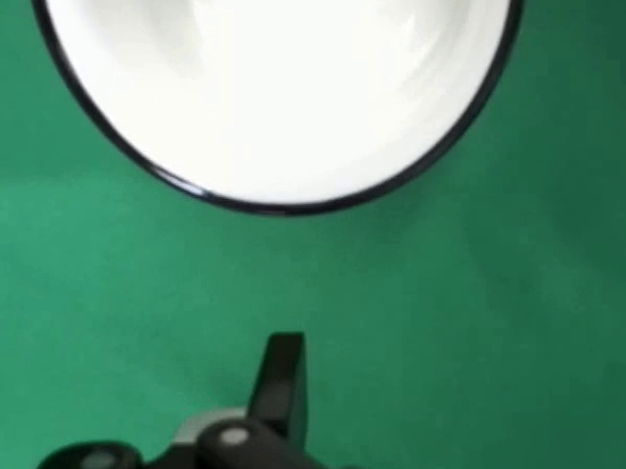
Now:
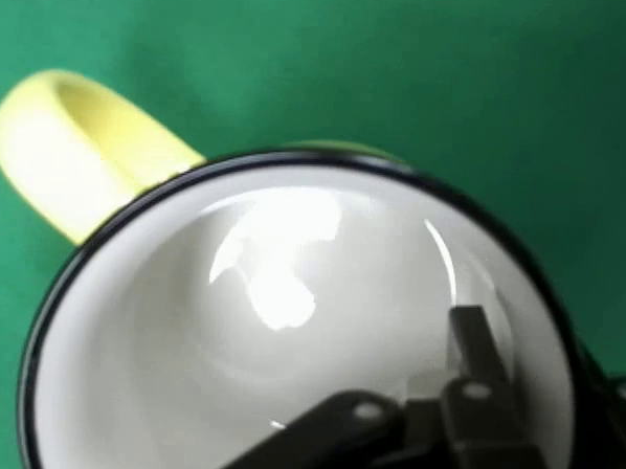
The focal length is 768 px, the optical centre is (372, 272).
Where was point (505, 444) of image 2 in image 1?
on the gripper
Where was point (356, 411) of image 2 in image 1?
on the gripper
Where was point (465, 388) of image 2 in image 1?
on the gripper
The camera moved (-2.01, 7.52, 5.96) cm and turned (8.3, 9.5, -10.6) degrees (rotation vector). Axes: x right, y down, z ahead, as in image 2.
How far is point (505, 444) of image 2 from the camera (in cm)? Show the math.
Same point in image 1: it moves with the camera, so can't triangulate
Depth by eye ≈ 10.5 cm
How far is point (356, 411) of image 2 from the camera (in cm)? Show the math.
Same point in image 1: it moves with the camera, so can't triangulate
Depth by eye ≈ 11.8 cm
